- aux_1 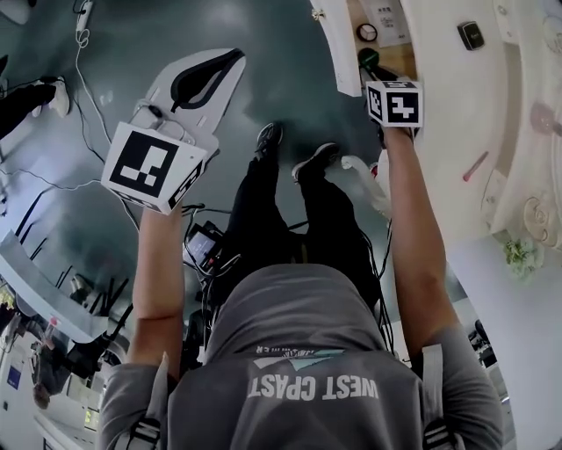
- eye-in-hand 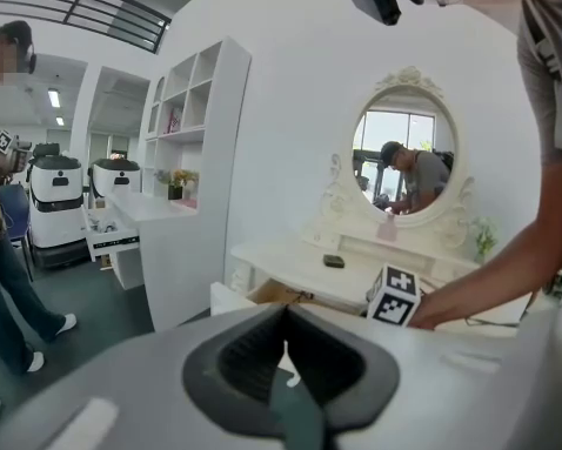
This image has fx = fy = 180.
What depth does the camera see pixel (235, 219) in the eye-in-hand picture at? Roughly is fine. around 118 cm
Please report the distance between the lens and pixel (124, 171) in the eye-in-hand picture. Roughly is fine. around 146 cm
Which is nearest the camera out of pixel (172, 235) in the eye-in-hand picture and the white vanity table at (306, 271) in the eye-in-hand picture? the white vanity table at (306, 271) in the eye-in-hand picture
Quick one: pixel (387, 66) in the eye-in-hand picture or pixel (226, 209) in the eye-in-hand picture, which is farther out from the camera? pixel (226, 209) in the eye-in-hand picture
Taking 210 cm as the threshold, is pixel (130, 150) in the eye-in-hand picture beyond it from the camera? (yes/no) yes
